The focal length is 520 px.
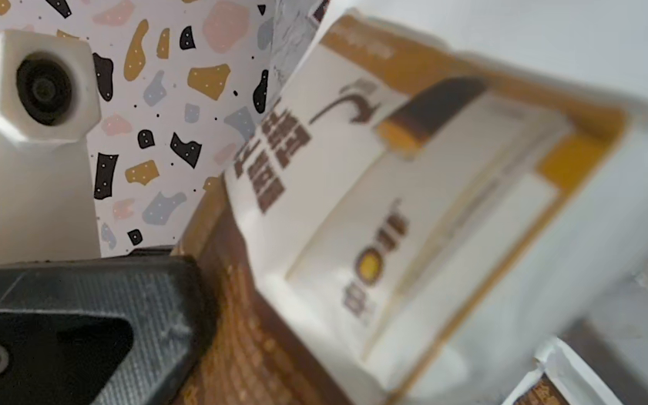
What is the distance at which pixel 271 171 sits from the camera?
10.0 centimetres

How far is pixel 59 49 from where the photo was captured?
15.3 centimetres

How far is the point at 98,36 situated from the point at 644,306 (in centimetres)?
53.4

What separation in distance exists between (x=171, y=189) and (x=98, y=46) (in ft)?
0.58

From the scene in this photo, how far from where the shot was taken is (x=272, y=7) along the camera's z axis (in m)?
0.66

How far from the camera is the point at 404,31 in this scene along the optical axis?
95mm

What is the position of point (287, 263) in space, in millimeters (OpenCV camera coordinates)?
(-7, 9, 84)

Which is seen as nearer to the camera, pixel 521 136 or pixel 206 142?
pixel 521 136

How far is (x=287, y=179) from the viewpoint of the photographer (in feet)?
0.31

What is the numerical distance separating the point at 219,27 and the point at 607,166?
24.44 inches

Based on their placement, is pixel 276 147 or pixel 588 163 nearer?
pixel 588 163

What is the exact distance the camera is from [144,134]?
59.9cm

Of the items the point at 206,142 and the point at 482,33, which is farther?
the point at 206,142

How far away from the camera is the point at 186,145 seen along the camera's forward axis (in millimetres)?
628

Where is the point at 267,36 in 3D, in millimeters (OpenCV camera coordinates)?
(-76, -192, 662)

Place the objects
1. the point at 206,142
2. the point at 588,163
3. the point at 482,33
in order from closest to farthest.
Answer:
the point at 588,163 → the point at 482,33 → the point at 206,142

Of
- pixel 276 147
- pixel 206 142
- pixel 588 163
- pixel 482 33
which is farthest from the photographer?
pixel 206 142

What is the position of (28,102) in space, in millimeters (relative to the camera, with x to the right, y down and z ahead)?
(-90, -29, 144)

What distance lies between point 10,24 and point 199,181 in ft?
0.90

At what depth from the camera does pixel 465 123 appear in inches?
2.91

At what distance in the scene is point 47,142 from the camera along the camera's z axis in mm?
142

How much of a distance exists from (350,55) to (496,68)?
32 millimetres
